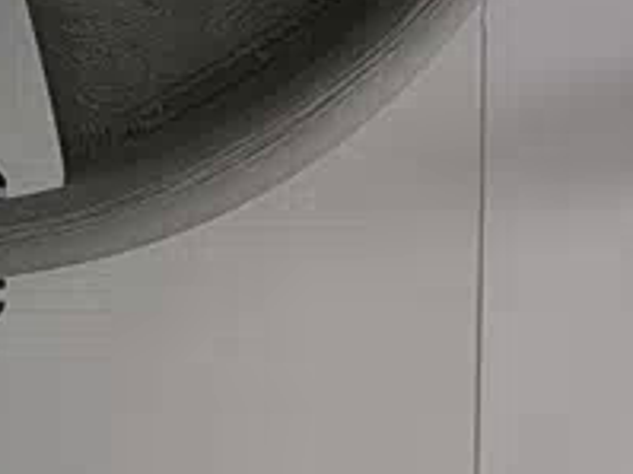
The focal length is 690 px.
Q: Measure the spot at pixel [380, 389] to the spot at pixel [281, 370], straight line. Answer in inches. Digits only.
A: 2.1
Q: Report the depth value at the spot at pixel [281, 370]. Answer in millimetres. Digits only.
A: 364
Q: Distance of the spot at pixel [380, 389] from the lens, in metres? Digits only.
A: 0.363
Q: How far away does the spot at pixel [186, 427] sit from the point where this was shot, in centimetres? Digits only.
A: 36.3
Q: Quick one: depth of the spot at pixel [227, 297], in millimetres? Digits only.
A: 366
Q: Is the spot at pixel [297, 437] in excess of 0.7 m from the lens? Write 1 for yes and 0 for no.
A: 0
